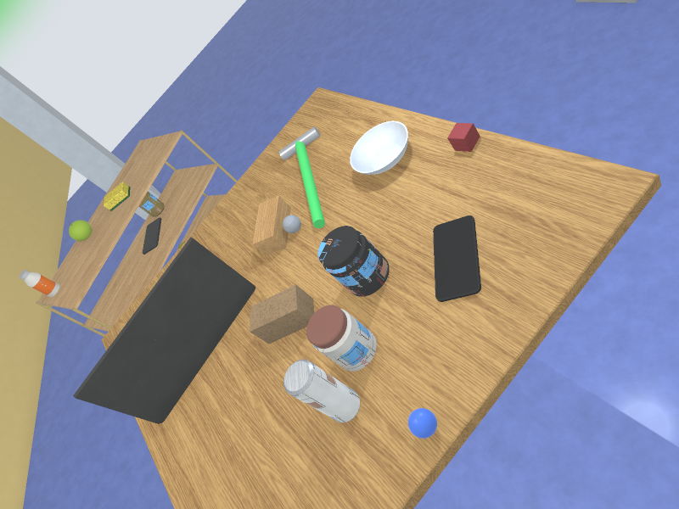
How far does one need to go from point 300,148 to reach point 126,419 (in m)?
1.979

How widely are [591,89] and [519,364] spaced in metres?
1.752

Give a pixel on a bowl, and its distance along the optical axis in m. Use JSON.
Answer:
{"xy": [379, 148], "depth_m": 1.128}

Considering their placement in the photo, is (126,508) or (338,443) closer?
(338,443)

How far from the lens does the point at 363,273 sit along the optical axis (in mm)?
877

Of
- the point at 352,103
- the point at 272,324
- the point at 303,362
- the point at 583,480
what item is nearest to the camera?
the point at 303,362

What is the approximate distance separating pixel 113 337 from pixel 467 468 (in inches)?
42.58

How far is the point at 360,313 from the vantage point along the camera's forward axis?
0.916 m

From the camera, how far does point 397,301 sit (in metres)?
0.884

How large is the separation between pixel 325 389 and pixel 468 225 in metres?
0.362

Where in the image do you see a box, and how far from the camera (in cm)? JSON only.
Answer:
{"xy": [281, 315], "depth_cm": 94.0}

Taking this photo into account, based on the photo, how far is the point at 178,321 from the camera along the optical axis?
0.991 metres

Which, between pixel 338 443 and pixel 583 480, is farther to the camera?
pixel 583 480

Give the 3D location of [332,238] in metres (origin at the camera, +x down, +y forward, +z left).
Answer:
(-0.027, 0.893, 0.012)

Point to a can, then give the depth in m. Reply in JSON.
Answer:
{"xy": [321, 391], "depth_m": 0.741}

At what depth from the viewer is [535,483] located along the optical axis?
4.750 ft

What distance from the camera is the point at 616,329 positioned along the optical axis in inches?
60.83

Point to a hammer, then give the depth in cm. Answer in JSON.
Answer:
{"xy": [306, 173], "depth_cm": 119.7}

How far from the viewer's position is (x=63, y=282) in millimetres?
1685

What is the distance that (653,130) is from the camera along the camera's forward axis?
1.830 meters

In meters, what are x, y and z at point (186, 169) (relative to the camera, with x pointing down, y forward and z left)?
(-0.335, 2.052, 0.602)
